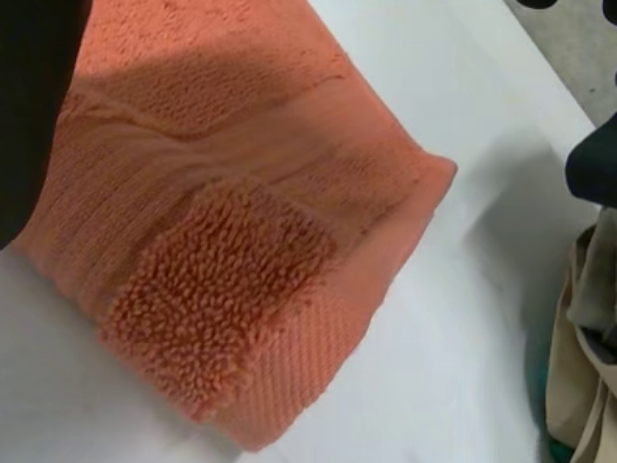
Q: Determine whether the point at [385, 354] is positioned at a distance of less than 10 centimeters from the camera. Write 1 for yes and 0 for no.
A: 0
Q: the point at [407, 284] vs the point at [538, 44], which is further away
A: the point at [538, 44]
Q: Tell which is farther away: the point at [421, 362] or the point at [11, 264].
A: the point at [421, 362]
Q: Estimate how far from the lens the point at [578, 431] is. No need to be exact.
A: 24 centimeters
